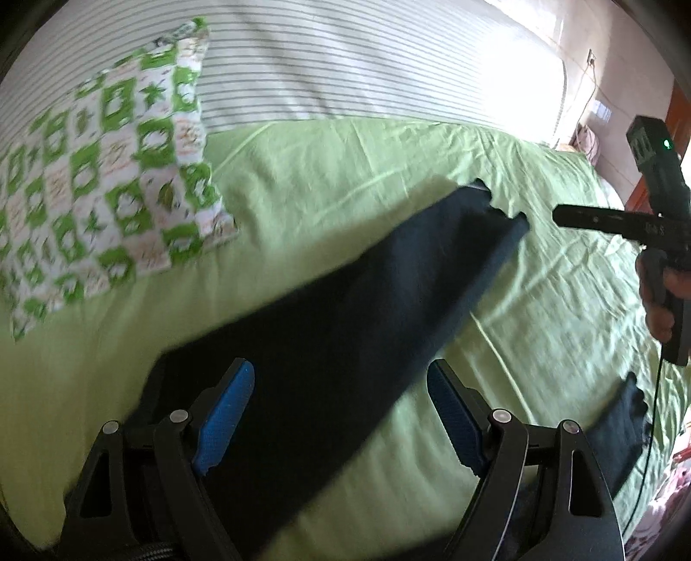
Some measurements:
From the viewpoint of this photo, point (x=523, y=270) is 24.8 centimeters away.
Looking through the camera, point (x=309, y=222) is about 25.3 centimeters away.
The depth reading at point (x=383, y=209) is 27.9 centimeters.
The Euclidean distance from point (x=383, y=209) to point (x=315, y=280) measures 11.7 centimeters.
